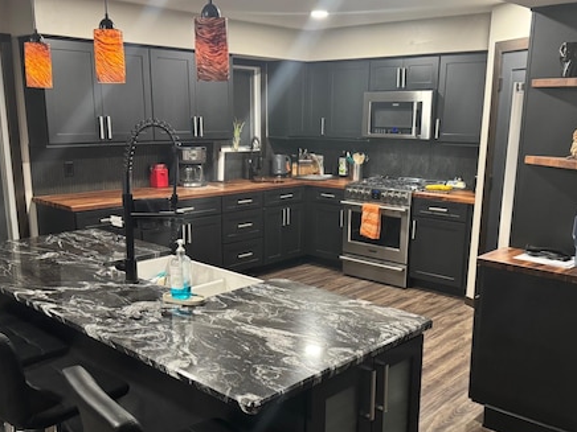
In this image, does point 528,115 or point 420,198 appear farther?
point 420,198

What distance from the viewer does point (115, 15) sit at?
500 centimetres

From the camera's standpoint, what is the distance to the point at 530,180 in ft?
10.5

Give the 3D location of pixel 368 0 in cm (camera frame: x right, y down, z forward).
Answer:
(63, -167, 464)

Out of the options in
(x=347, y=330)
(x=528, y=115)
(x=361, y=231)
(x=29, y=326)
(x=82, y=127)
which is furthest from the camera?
(x=361, y=231)

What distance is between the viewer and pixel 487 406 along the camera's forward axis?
309cm

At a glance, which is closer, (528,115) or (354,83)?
(528,115)

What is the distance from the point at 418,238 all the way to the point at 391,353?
360 cm

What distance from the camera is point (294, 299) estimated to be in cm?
238

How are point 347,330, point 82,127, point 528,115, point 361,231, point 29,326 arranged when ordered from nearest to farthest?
1. point 347,330
2. point 29,326
3. point 528,115
4. point 82,127
5. point 361,231

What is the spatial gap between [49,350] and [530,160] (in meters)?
2.50

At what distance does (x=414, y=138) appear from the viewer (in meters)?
5.60

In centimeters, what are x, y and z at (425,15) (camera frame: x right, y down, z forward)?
(123, -180, 532)

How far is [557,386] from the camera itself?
2.83 m

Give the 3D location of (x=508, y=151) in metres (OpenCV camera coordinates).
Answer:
(1.69, -0.49, 4.45)

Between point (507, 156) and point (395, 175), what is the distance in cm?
186

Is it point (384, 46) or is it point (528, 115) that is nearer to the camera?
point (528, 115)

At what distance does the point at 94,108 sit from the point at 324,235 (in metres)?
2.67

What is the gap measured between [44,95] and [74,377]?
3545 mm

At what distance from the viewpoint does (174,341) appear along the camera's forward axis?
194 cm

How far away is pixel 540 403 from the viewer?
2896mm

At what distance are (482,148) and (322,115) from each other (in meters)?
2.13

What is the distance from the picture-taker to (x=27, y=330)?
2.62m
